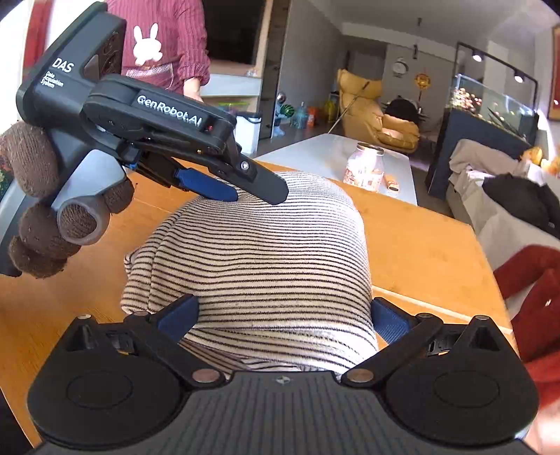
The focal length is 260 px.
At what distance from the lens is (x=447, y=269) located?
269mm

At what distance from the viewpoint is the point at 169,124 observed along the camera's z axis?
0.307ft

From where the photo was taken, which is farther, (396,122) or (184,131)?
(396,122)

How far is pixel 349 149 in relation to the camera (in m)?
1.330

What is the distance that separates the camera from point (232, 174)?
0.439 feet

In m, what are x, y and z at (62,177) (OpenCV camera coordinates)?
(-0.131, -0.036, 0.111)

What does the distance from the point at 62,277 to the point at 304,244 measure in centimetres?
22.1

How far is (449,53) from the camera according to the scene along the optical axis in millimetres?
3632

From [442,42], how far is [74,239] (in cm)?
632.4

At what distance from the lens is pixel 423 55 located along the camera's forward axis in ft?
13.510

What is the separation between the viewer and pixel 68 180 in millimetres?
113

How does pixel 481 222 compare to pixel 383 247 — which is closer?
pixel 383 247

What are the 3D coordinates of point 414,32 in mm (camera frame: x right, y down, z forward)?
(2693, -4232, 3600)

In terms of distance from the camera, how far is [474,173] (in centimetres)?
147.5

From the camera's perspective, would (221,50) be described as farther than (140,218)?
Yes

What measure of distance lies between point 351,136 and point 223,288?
2.462 m

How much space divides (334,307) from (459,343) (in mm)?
61

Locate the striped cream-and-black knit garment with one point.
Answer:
(259,252)
